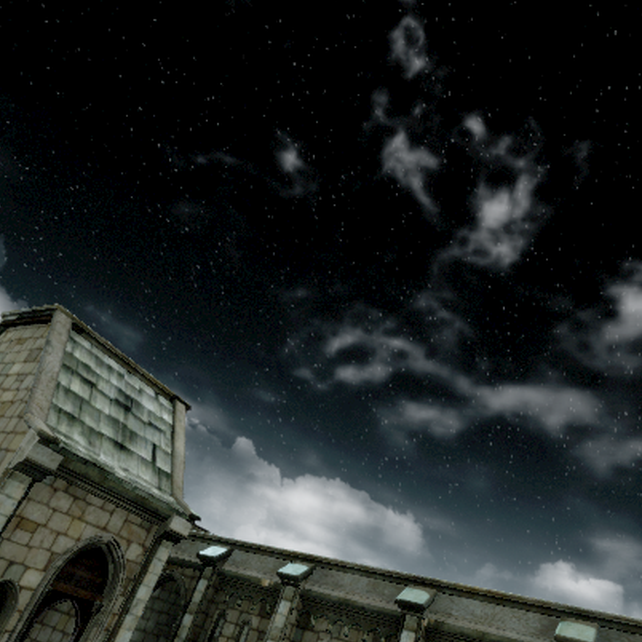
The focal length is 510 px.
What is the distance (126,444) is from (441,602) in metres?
8.60

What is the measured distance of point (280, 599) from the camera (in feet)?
44.2

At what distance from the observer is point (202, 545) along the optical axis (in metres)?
16.5

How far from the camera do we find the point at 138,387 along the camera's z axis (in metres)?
14.5

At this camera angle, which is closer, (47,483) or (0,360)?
(47,483)

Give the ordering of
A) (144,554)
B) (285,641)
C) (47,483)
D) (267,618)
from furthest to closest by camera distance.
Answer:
(267,618), (285,641), (144,554), (47,483)

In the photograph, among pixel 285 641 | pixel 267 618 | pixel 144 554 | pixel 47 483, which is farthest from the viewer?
pixel 267 618

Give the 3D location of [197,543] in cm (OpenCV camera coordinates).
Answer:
(-403, 750, 1669)

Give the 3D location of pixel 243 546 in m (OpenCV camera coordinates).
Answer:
(-2.36, 7.16, 15.56)

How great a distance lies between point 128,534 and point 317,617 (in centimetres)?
545

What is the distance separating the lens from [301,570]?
44.6ft

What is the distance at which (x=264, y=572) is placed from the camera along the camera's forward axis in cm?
1466

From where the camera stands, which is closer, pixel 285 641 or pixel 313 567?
pixel 285 641

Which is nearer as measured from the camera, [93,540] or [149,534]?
[93,540]

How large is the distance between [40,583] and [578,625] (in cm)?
1088

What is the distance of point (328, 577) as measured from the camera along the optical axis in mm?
13575

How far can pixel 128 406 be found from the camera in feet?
44.7

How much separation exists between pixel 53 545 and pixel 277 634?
6.23 metres

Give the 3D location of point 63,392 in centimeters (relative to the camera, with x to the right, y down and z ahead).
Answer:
(-563, 170, 1185)

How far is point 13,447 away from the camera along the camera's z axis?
10.2 m

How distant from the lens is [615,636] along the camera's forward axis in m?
9.45

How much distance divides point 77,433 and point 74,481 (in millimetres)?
1190

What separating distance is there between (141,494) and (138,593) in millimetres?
2288
